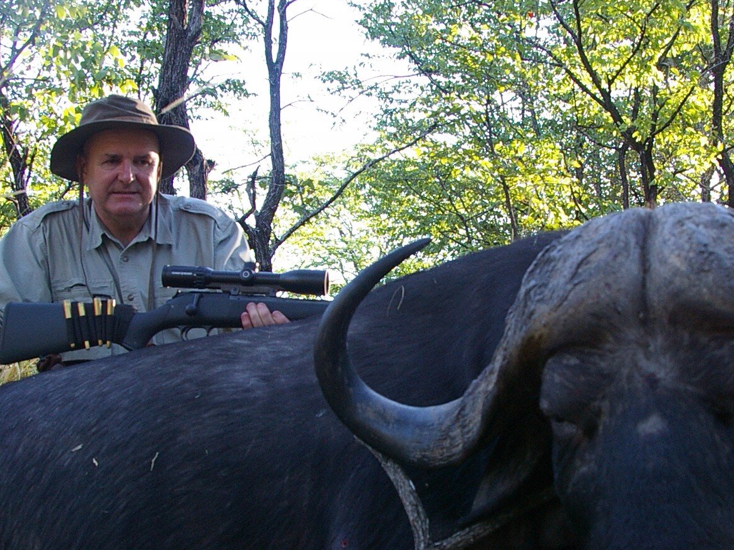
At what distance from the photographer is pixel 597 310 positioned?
7.53 feet

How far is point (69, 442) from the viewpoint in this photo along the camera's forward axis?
11.7 ft

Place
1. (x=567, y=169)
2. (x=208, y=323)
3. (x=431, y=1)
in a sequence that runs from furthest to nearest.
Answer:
(x=431, y=1) → (x=567, y=169) → (x=208, y=323)

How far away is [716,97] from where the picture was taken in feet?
33.1

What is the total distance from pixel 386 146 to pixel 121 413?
14.3 m

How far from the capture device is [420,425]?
2484 millimetres

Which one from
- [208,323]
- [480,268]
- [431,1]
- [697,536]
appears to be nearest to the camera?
[697,536]

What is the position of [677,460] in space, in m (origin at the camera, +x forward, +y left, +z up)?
(2.06, -0.71, -0.42)

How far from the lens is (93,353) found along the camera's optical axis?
18.4ft

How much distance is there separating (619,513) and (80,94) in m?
8.55

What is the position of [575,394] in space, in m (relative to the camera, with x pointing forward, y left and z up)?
(2.27, -0.52, -0.30)

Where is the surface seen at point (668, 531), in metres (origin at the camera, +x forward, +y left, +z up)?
(1.95, -0.65, -0.56)

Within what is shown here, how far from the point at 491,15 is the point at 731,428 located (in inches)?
464

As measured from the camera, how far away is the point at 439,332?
3.17m

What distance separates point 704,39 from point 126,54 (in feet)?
29.9

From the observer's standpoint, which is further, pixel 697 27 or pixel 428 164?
pixel 428 164

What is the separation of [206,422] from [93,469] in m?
0.46

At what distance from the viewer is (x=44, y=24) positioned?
12.0 metres

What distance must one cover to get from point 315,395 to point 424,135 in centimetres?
1324

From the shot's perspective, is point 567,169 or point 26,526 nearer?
point 26,526

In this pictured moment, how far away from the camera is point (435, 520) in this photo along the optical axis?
2.75 meters

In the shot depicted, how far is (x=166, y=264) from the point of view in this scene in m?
5.90

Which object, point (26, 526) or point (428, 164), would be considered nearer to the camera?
point (26, 526)
